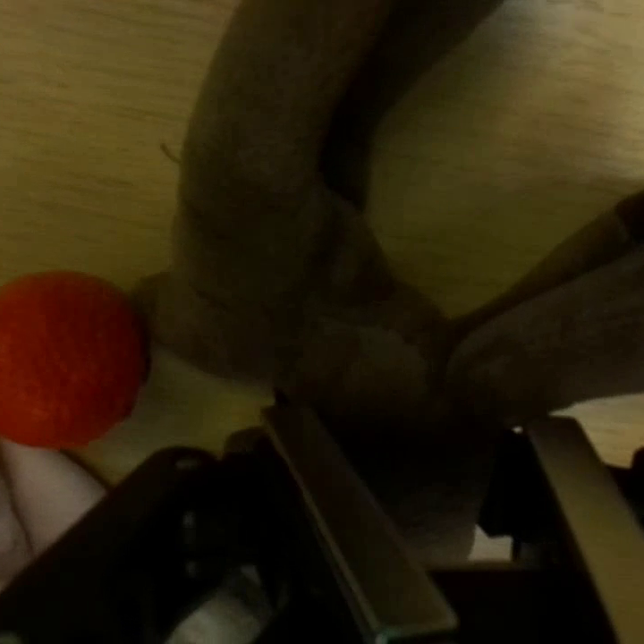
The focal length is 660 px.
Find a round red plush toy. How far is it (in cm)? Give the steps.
Location: (45, 350)
Edges: (8, 285), (91, 440)
Apparent size = √((91 - 8)² + (440 - 285)²) = 176 px
Physical size ≈ 4.0 cm
Distance = focal length · physical size / apparent size = 660 · 4.0 / 176 = 15.0 cm
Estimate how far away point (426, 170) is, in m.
0.166
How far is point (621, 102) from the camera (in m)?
0.157
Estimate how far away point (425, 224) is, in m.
0.170
